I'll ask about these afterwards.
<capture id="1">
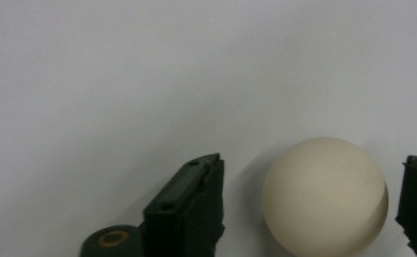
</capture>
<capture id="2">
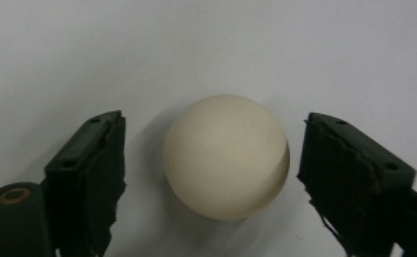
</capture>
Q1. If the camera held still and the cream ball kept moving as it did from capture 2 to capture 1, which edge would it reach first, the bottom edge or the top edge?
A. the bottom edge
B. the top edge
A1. A.

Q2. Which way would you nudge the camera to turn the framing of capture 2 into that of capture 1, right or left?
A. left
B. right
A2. A.

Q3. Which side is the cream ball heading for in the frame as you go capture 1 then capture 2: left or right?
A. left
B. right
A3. A.

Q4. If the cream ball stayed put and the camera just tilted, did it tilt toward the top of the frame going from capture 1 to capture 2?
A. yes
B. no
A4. B.

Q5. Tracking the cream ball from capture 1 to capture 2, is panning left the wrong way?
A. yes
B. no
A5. B.

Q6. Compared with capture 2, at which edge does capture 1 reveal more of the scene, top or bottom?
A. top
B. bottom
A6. A.

